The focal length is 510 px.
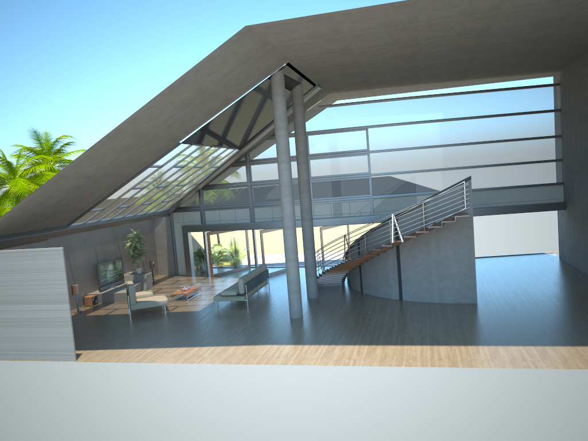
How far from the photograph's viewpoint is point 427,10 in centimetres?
1032

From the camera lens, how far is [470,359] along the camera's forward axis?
409 inches

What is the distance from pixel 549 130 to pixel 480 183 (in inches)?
127

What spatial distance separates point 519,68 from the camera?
17.5 m

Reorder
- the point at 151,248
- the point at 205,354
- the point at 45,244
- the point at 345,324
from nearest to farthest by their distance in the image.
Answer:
the point at 205,354 < the point at 345,324 < the point at 45,244 < the point at 151,248

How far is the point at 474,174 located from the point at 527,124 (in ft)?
8.89

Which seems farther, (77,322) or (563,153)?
(563,153)

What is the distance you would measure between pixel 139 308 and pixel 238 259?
7.25 metres

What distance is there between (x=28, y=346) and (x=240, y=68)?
8.56 metres

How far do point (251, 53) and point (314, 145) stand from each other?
339 inches

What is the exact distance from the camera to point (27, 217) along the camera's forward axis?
13.4 m

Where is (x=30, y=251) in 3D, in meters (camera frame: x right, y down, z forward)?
(-6.34, 0.75, 12.24)

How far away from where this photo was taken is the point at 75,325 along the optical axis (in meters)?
15.6

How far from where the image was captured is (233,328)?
13979 millimetres

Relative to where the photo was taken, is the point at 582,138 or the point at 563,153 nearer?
the point at 582,138

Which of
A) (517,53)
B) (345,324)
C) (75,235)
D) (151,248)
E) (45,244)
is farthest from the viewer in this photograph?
(151,248)

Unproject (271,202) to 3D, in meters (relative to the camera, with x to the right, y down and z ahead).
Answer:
(-0.91, -0.72, 20.97)

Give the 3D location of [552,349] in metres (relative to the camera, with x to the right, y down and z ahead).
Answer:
(5.35, 2.68, 10.55)

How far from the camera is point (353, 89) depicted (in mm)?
19310

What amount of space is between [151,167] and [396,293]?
837cm

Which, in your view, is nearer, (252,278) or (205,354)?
(205,354)

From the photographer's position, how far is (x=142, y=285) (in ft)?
66.8

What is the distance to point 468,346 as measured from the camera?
438 inches
